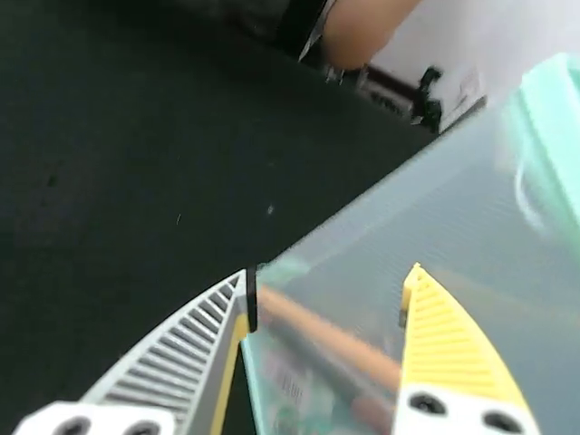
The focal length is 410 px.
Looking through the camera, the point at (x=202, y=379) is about 8.9 cm away.
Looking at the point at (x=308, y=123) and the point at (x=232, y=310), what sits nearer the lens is the point at (x=232, y=310).
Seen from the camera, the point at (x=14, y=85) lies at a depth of 28.3 cm.
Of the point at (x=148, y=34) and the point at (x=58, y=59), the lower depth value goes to the point at (x=58, y=59).
